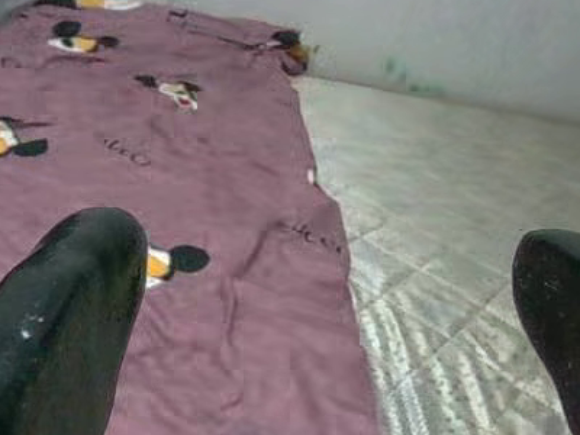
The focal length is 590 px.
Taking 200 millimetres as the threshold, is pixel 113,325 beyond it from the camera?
No.
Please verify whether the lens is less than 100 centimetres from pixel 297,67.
No.
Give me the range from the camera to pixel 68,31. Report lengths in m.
1.135
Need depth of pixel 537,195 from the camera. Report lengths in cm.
108.0
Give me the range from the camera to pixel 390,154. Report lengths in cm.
109.6
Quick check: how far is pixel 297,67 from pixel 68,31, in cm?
48.4
